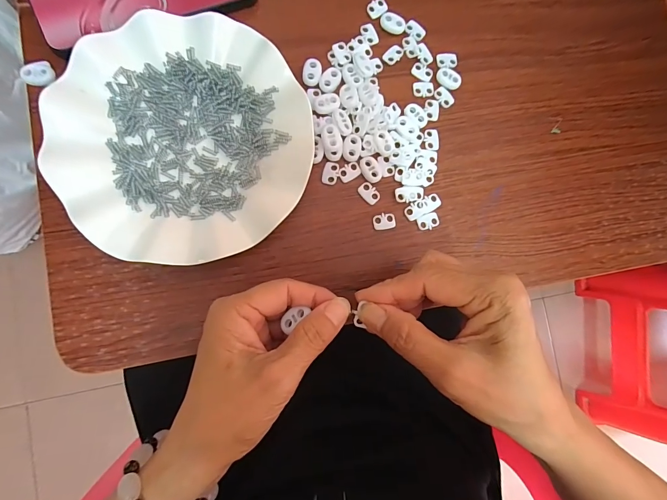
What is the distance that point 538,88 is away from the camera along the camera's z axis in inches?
12.45

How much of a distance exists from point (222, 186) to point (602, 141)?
34.4 cm

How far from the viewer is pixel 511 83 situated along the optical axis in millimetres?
314

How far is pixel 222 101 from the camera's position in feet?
0.88

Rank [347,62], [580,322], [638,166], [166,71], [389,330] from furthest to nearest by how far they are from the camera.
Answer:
[580,322], [638,166], [347,62], [166,71], [389,330]

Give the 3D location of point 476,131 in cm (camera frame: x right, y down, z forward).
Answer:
(12.9, -10.7, 30.4)

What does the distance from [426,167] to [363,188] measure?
5.8 cm

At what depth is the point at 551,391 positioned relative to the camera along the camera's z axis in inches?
7.22

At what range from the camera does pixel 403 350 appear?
0.622 ft

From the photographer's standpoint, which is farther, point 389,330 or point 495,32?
point 495,32

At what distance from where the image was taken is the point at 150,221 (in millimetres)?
250

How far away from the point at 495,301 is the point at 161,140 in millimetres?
260

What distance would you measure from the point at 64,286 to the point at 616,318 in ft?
3.23

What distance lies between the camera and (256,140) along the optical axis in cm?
26.9

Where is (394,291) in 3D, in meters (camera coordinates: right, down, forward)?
(0.036, 0.024, 0.199)

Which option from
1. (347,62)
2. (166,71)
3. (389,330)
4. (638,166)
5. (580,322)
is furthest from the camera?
(580,322)

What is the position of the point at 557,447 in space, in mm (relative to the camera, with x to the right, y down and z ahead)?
(126, 112, 191)

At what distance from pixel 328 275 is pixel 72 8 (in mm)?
283

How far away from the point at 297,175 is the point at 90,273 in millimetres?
170

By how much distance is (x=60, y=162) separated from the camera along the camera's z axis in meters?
0.24

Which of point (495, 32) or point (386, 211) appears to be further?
point (495, 32)

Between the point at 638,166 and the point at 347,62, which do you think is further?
the point at 638,166

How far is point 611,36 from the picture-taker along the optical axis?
332mm
